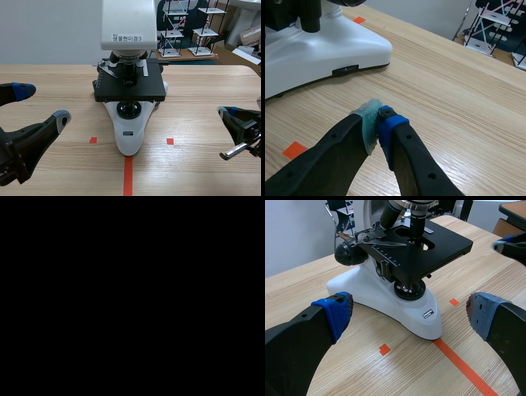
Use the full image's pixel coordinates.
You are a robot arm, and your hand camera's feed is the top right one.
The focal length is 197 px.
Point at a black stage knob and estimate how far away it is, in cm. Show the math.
Position in the image: (311, 18)
Edges: (298, 11), (321, 11)
Span in pixels = 321 − 298 = 23 px
Real span ≈ 2.5 cm
Depth = focal length × real span ÷ span in pixels = 197 × 2.5 ÷ 23 = 21.4 cm
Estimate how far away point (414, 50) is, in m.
0.406
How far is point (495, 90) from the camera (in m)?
0.369
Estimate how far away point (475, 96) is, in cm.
34.6
